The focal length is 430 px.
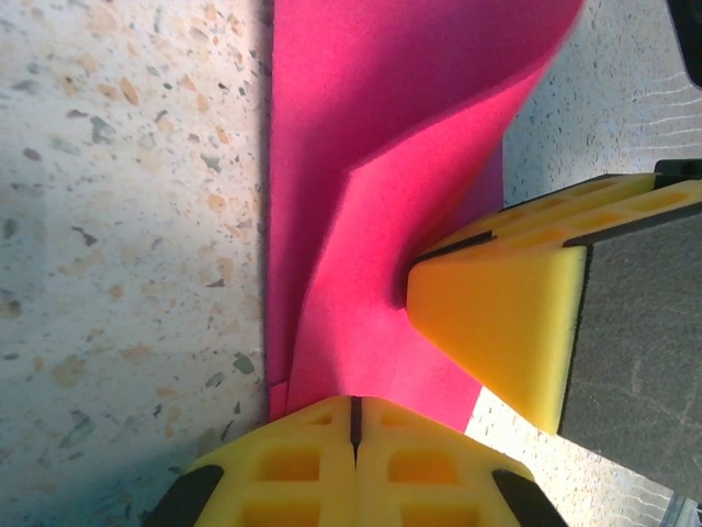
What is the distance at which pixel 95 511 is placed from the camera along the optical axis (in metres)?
0.063

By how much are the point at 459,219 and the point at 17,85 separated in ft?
0.319

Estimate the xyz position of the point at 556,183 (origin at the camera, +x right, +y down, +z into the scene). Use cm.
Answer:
(8.6, -3.3, 17.7)

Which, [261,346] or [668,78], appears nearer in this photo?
[261,346]

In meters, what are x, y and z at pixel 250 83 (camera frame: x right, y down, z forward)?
(-0.018, -0.032, 0.077)

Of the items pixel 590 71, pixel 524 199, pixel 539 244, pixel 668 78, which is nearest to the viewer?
pixel 539 244

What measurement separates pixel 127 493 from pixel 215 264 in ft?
0.126

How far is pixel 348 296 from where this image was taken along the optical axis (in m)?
0.091

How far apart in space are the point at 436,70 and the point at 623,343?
7.4 cm

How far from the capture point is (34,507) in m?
0.058

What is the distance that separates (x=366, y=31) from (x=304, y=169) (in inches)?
1.34

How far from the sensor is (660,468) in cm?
7.5

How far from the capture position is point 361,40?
90 millimetres

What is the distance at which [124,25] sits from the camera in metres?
0.062

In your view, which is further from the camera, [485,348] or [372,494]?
[485,348]

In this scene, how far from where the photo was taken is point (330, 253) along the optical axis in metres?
0.085

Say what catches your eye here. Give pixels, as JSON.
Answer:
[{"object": "pink paper", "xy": [373, 144]}]

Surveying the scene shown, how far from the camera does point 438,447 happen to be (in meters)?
0.069
